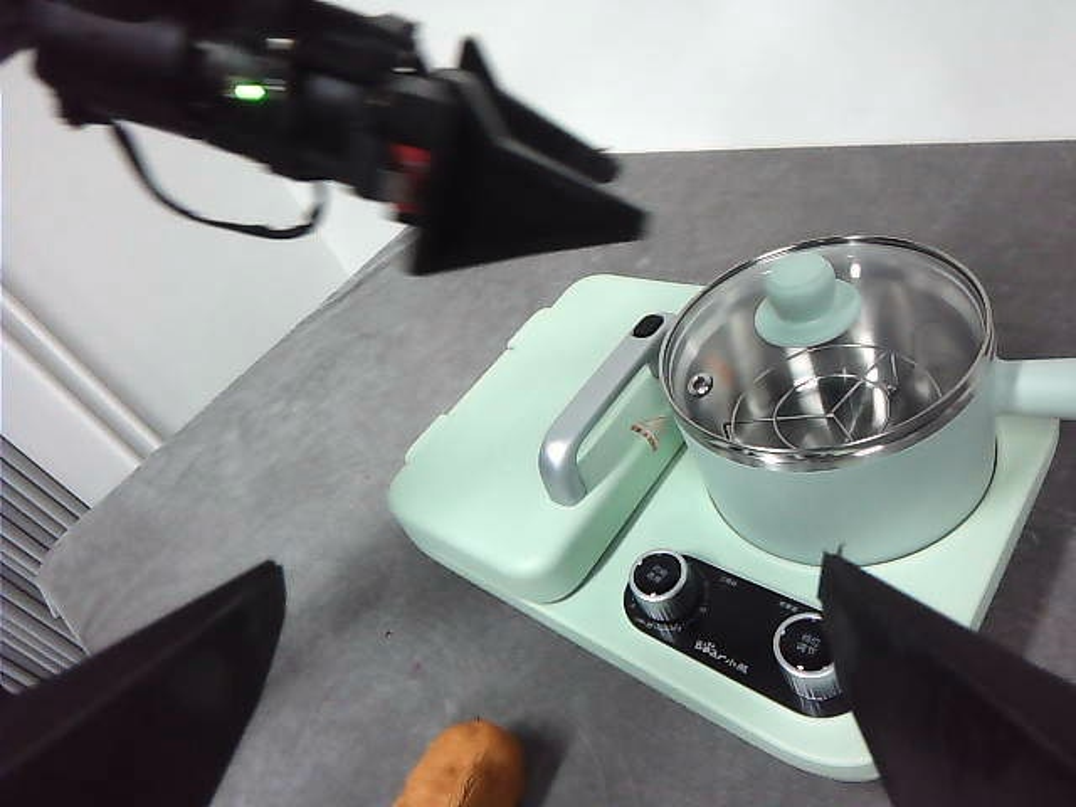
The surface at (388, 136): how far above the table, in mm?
322 millimeters
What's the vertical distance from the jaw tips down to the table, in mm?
312 millimeters
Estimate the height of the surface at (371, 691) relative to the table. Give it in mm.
0 millimeters
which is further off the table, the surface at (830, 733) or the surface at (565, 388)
the surface at (565, 388)
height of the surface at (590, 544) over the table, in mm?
71 millimeters
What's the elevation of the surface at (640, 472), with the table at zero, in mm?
74 millimeters
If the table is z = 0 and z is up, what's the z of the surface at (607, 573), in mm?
54 millimeters
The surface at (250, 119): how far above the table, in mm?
347 millimeters
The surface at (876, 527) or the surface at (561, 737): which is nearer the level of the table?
the surface at (561, 737)
